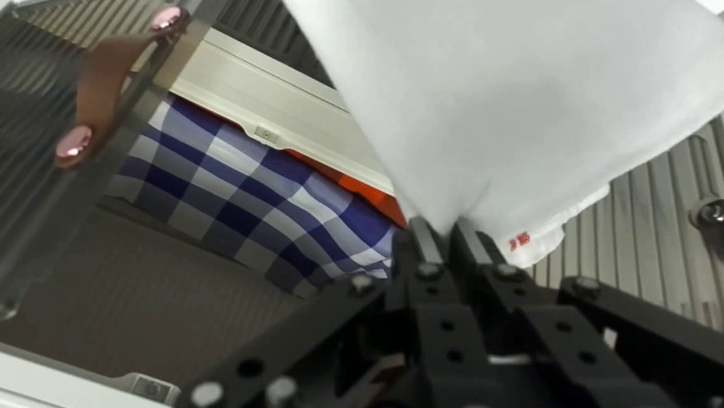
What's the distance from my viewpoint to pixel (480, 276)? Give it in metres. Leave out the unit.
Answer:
0.134
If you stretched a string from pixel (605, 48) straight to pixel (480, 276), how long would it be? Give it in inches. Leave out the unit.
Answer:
4.0
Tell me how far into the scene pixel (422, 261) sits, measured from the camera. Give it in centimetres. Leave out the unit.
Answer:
14.2
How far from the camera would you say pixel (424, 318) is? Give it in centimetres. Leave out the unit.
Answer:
10.2
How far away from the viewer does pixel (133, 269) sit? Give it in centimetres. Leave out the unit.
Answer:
55.8
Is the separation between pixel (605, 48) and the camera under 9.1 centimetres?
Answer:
No.
